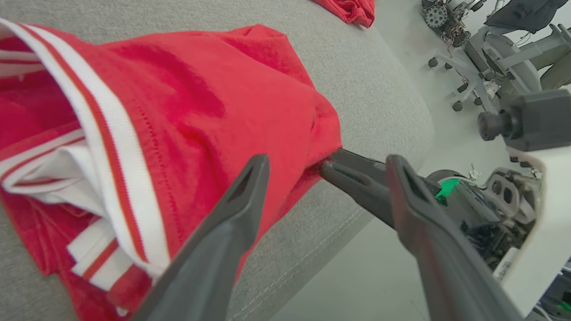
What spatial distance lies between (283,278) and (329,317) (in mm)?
444

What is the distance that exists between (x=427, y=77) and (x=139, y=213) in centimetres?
206.4

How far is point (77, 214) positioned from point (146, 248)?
1.84 inches

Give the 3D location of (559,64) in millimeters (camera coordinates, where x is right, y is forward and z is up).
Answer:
(1705, 1568, 595)

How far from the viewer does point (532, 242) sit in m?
0.117

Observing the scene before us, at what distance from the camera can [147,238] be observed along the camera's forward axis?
106mm

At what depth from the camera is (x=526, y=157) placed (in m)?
0.138

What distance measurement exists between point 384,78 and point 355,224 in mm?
235

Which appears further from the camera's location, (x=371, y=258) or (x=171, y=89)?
(x=371, y=258)

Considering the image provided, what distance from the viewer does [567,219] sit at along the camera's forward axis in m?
0.112

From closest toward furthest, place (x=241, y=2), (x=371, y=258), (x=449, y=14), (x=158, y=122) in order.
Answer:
(x=158, y=122) < (x=241, y=2) < (x=371, y=258) < (x=449, y=14)

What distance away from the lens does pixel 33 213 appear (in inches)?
5.06

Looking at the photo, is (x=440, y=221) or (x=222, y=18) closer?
(x=440, y=221)

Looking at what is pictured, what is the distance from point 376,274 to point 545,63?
1837 millimetres

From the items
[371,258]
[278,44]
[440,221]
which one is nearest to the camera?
[440,221]

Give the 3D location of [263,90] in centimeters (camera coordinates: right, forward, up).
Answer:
(-1.2, 15.8, 3.8)

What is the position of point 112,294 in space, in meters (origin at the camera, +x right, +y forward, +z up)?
(-0.066, 0.118, -0.051)

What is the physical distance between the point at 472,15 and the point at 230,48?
307.5 cm

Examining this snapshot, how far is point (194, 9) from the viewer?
8.97 inches

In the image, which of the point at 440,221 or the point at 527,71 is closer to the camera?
the point at 440,221

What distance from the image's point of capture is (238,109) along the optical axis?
0.140 m

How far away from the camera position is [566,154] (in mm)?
121

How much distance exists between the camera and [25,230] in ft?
0.415
